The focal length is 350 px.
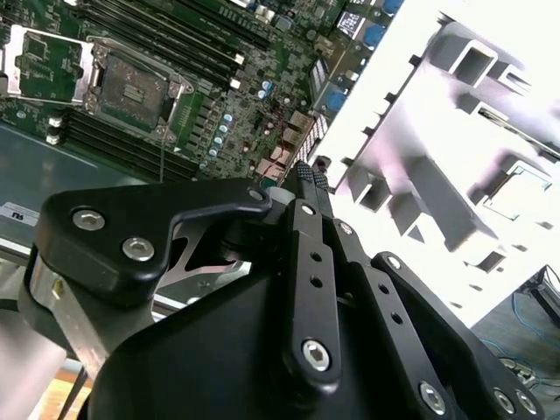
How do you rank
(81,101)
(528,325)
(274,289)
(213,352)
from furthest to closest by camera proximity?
(528,325)
(81,101)
(274,289)
(213,352)

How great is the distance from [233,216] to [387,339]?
0.172ft

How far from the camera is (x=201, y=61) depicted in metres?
0.317

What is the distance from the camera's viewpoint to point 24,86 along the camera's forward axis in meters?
0.336

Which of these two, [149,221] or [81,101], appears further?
[81,101]

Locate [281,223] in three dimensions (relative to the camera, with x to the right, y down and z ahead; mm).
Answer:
(1, 5, 112)

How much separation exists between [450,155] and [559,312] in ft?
3.314

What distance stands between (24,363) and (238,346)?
0.447 metres

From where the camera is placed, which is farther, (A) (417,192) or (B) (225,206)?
(A) (417,192)

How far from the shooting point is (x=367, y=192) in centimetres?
38.8

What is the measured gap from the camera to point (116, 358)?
5.5 centimetres

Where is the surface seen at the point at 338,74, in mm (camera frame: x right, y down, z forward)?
(37, -84, 217)

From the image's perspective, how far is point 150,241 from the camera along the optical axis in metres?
0.076

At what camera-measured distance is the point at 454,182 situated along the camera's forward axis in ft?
1.278

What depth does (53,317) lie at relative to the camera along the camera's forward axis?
7.9cm

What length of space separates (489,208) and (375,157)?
14.6 centimetres

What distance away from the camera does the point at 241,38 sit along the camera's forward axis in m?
0.306

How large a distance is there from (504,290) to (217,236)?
51.2 centimetres

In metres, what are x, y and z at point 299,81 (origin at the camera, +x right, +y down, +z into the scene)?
(0.020, -0.118, 0.325)

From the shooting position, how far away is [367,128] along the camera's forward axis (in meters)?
0.368

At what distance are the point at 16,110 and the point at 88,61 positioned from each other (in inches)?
4.20

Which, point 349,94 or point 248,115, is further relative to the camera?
point 248,115

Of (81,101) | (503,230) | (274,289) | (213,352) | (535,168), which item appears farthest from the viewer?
(503,230)
